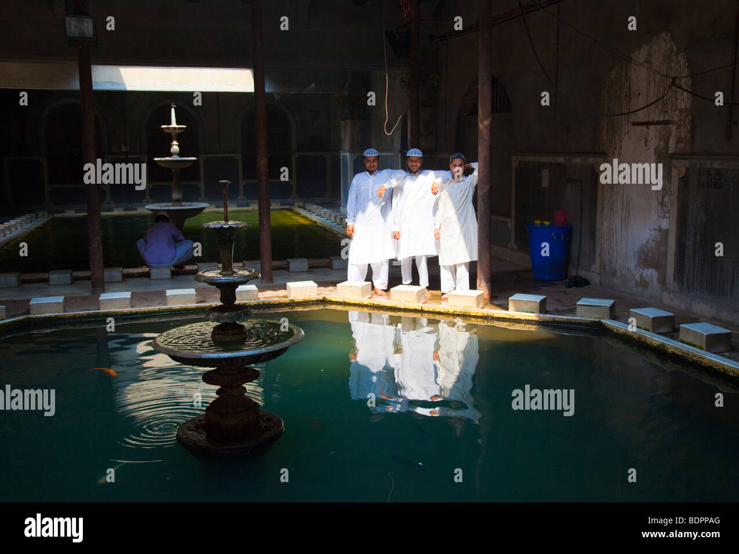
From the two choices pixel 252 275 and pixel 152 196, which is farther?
pixel 152 196

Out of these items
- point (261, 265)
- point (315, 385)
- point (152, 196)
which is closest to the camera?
point (315, 385)

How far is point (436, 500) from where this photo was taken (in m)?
4.21

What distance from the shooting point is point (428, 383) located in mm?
6198

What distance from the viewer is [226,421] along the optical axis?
5.05m

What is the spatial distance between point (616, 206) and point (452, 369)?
12.1 ft

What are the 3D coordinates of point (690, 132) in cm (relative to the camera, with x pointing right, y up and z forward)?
(328, 148, 771)

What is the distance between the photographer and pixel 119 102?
20.9 m

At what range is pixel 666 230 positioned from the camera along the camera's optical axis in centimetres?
819

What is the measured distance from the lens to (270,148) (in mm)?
22463

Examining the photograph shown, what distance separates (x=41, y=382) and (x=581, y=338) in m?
4.98

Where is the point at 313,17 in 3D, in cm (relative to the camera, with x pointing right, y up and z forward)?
(-86, 397, 1151)

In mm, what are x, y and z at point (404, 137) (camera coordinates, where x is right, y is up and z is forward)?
(718, 2887, 15552)

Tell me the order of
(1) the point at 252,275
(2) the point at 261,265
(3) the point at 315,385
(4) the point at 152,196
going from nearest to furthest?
(1) the point at 252,275
(3) the point at 315,385
(2) the point at 261,265
(4) the point at 152,196

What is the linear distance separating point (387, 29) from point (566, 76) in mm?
3336

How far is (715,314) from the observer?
294 inches

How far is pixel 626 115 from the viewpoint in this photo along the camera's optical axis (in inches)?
344

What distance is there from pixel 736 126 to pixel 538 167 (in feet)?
12.3

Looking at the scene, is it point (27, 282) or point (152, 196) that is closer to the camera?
point (27, 282)

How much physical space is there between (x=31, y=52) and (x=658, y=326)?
851 centimetres

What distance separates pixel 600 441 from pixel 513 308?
10.9 feet

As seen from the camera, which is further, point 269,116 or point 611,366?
point 269,116

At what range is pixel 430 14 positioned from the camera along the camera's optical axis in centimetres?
1294
